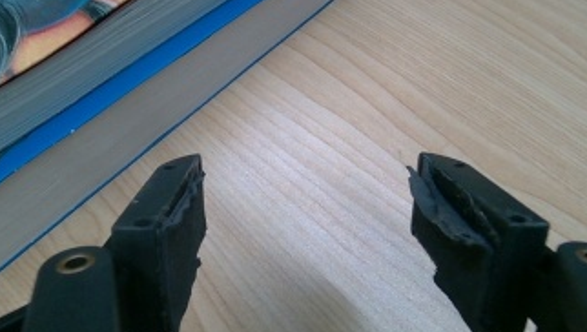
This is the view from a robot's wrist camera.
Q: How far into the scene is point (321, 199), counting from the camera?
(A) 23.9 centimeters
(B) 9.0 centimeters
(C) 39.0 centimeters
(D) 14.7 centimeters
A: (D) 14.7 centimeters
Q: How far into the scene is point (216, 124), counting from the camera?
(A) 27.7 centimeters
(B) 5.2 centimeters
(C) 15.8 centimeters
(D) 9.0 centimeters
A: (C) 15.8 centimeters
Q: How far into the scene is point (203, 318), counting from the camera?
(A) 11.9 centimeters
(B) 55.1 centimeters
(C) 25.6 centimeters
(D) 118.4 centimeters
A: (A) 11.9 centimeters
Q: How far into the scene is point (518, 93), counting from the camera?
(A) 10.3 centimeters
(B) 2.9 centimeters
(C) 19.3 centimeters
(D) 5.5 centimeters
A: (C) 19.3 centimeters
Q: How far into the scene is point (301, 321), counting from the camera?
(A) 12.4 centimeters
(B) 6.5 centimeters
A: (A) 12.4 centimeters
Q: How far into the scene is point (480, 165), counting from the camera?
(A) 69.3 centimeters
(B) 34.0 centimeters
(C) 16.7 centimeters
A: (C) 16.7 centimeters
